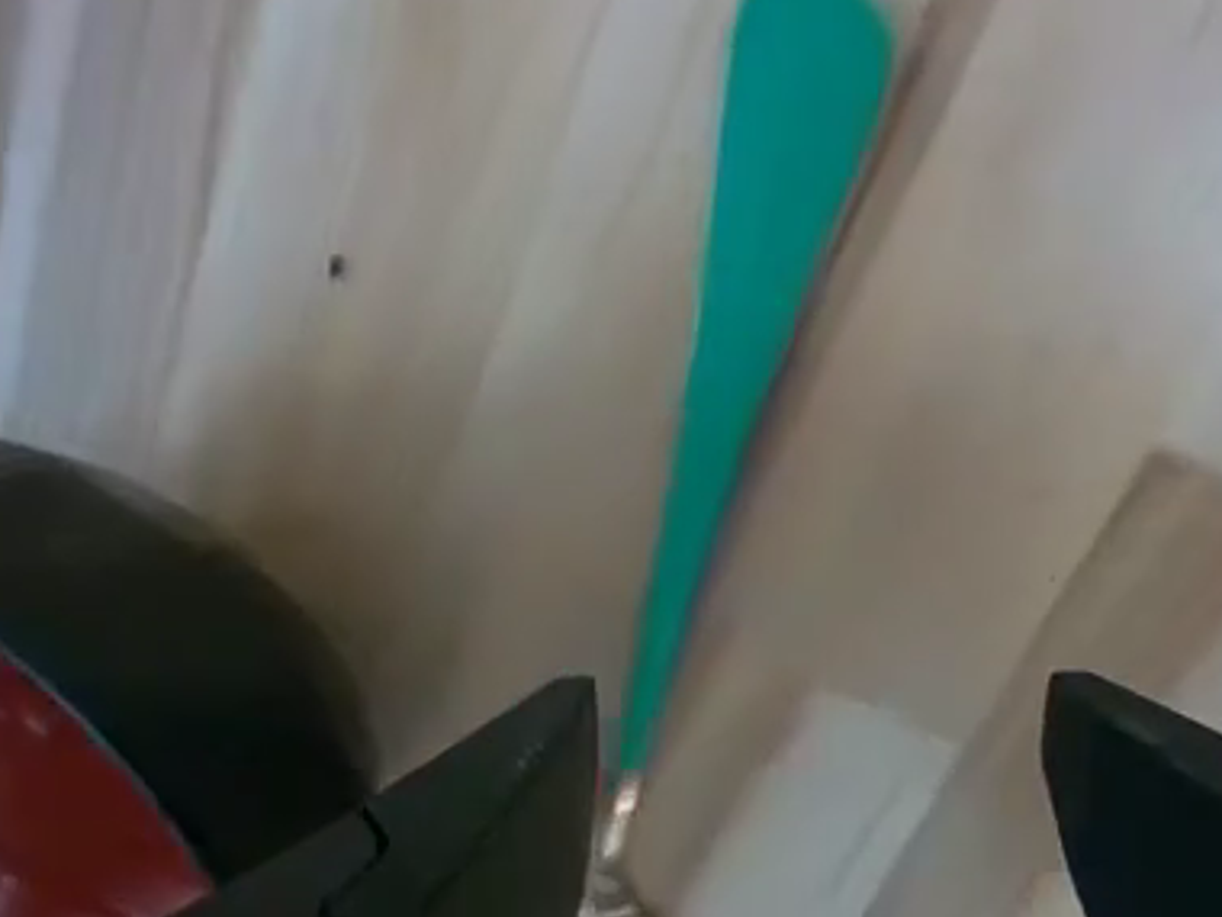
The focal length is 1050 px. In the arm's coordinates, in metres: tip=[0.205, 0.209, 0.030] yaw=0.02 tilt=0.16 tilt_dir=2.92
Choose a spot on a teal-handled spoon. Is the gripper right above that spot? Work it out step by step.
Teal-handled spoon: at (741, 365)
Where the gripper would land: (849, 577)
Error right in the image: about -0.014 m
Error up in the image: about 0.030 m
Image right, in the arm's axes = (cos(yaw), sin(yaw)) = (cos(0.02), sin(0.02)) = (1.000, 0.020)
Image up, in the arm's axes = (-sin(yaw), cos(yaw)) = (-0.020, 1.000)
Move = error right * image right + error up * image up = -0.014 * (1.000, 0.020) + 0.030 * (-0.020, 1.000) = (-0.015, 0.030) m
Target = tip + move = (0.205, 0.209) + (-0.015, 0.030) = (0.190, 0.239) m
Length of the move = sqrt((-0.015)^2 + 0.030^2) = 0.034 m
Lined up (within 0.02 m)? 0.034 >= 0.02, so no
